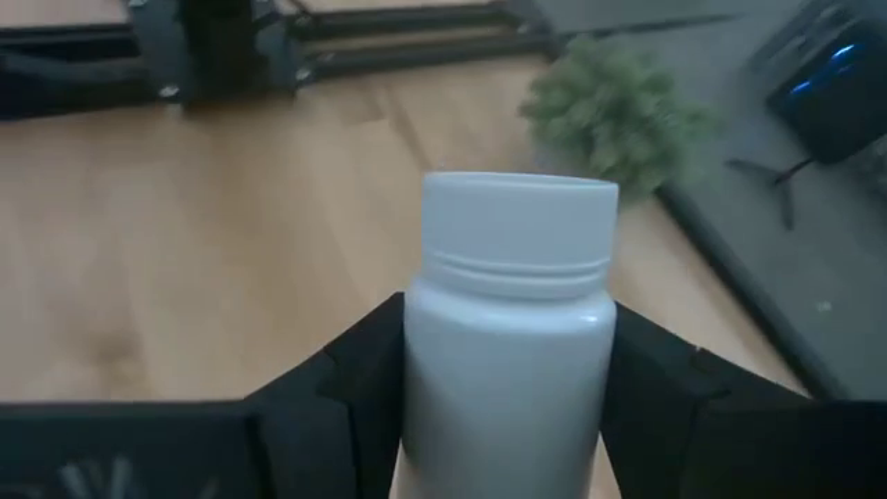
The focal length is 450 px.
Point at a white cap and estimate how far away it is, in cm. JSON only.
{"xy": [519, 228], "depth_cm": 7.6}
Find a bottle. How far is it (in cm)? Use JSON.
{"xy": [509, 313], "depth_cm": 7.6}
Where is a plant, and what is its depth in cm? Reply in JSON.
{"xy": [614, 124], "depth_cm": 33.2}
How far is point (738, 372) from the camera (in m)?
0.066
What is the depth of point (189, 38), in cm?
33.5
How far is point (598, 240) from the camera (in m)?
0.079
